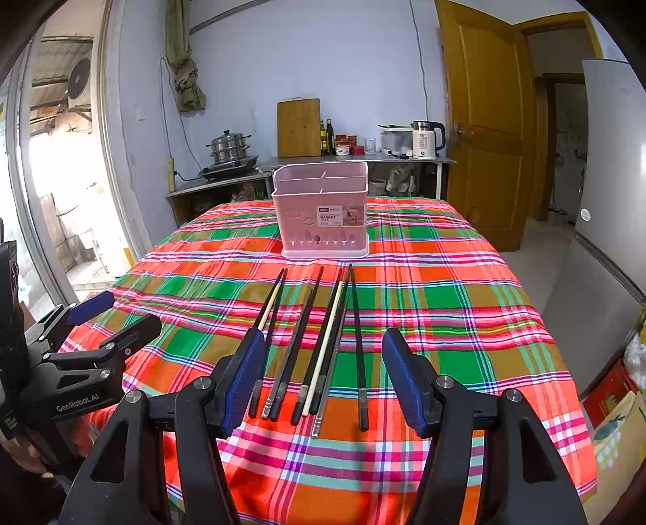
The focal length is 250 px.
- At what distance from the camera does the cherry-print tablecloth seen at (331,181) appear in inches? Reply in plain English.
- I can't tell, because I don't see any cherry-print tablecloth.
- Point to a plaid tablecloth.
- (444,307)
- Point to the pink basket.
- (323,214)
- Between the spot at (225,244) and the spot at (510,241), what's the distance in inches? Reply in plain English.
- ~84.3 inches
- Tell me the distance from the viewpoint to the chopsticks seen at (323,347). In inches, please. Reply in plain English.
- The depth is 9.7 inches.
